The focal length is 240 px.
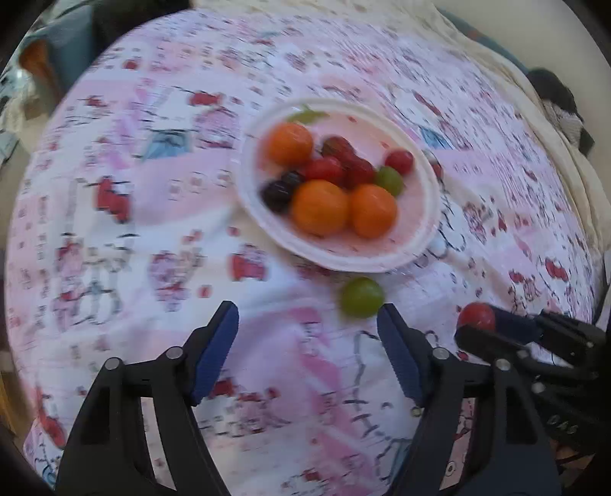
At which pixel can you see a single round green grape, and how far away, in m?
(361, 297), 0.162 m

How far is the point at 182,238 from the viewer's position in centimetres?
16.4

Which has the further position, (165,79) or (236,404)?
(165,79)

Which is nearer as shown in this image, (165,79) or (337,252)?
(337,252)

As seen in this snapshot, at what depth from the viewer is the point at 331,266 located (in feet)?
0.52

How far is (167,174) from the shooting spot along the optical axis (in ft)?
0.56

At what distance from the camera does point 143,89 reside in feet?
0.62

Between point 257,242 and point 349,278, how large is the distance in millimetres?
77

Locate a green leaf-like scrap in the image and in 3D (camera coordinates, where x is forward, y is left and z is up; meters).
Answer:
[306, 115], at (0.226, 0.001, 0.139)

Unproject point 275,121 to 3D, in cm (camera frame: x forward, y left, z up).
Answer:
(20.9, 3.1, 12.3)

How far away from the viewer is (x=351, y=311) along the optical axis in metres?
0.16

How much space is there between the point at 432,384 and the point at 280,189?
0.525 ft

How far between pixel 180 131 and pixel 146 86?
0.407ft

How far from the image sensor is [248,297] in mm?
147

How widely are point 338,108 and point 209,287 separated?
0.23 metres

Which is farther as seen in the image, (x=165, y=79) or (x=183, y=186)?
(x=165, y=79)

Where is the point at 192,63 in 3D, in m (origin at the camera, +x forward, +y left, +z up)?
(0.233, 0.166, 0.263)

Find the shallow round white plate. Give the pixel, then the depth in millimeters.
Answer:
[430, 229], 191 millimeters

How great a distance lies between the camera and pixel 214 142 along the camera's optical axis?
188 millimetres

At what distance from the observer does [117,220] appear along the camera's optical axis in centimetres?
14.6
